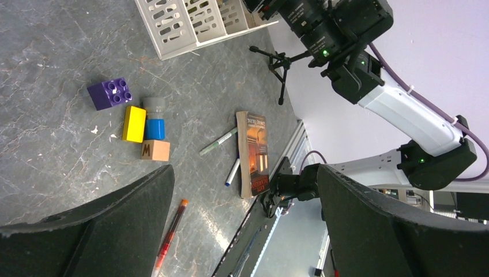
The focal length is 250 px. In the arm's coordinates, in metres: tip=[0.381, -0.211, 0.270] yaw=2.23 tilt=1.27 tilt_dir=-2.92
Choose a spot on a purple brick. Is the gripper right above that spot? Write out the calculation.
Purple brick: at (109, 92)
Where the gripper would land: (71, 176)
Gap right in the image ~ 0.017 m
Gap up in the image ~ 0.102 m
Image right, in the arm's axes = (cos(yaw), sin(yaw)) = (cos(2.23), sin(2.23)) = (-0.612, 0.790)
Image up, in the arm's axes = (-sin(yaw), cos(yaw)) = (-0.790, -0.612)
Move = gap right * image right + gap up * image up = 0.017 * (-0.612, 0.790) + 0.102 * (-0.790, -0.612) = (-0.091, -0.049) m
Goal = tip + move = (0.381, -0.211) + (-0.091, -0.049) = (0.290, -0.260) m
Length of the move = sqrt((-0.091)**2 + (-0.049)**2) = 0.103 m
Lined up (within 0.02 m)? 0.103 >= 0.02, so no
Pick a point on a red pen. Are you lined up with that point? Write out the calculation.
Red pen: at (170, 235)
Where the gripper would land: (71, 176)
Gap right in the image ~ 0.152 m
Gap up in the image ~ -0.093 m
Image right, in the arm's axes = (cos(yaw), sin(yaw)) = (cos(2.23), sin(2.23)) = (-0.612, 0.790)
Image up, in the arm's axes = (-sin(yaw), cos(yaw)) = (-0.790, -0.612)
Move = gap right * image right + gap up * image up = 0.152 * (-0.612, 0.790) + (-0.093) * (-0.790, -0.612) = (-0.020, 0.177) m
Goal = tip + move = (0.381, -0.211) + (-0.020, 0.177) = (0.361, -0.034) m
Length of the move = sqrt((-0.020)**2 + 0.177**2) = 0.178 m
Lined up (within 0.02 m)? 0.178 >= 0.02, so no
